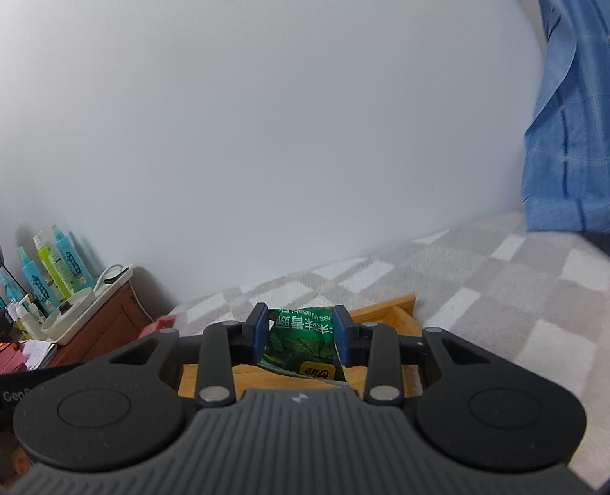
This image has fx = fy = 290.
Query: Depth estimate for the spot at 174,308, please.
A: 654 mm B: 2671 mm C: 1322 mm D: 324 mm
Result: A: 654 mm
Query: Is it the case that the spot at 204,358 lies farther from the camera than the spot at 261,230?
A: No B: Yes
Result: A: No
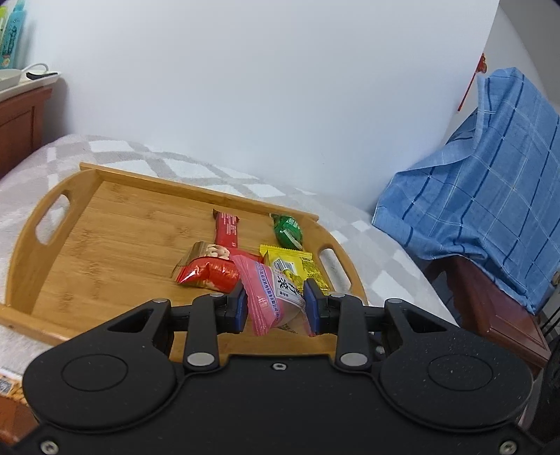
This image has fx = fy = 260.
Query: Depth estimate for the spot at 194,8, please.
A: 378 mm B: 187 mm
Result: A: 378 mm
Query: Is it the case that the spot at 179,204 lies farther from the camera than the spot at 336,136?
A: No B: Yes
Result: A: No
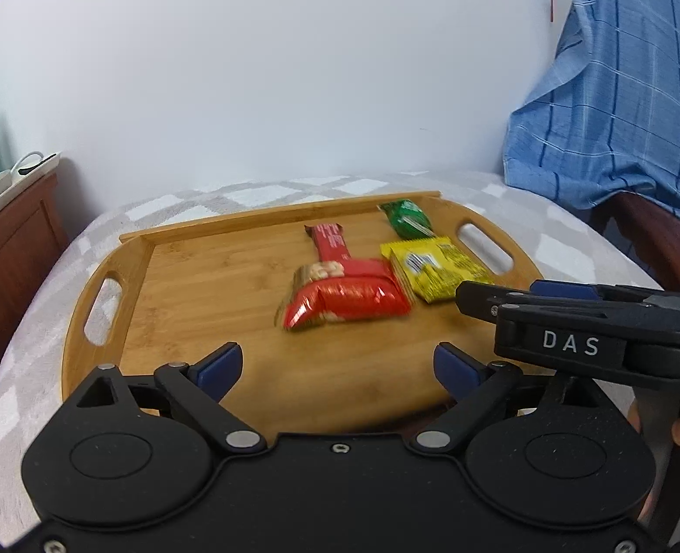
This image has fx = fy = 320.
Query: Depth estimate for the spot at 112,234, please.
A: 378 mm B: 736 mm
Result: A: 378 mm
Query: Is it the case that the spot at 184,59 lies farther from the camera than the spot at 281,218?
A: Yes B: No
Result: A: Yes
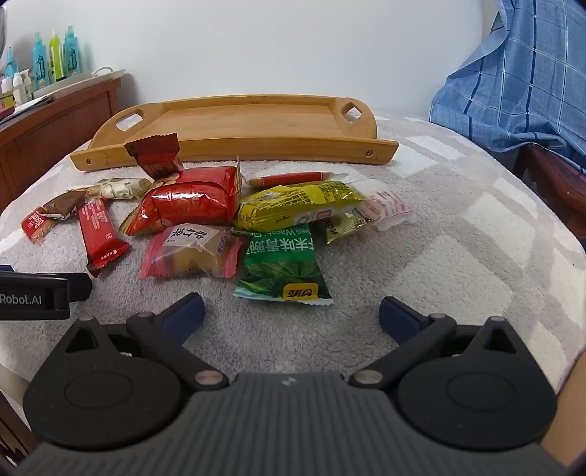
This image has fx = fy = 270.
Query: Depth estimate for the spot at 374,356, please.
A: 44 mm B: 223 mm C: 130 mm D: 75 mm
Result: C: 130 mm
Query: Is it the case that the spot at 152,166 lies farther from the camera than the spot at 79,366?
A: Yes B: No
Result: A: Yes
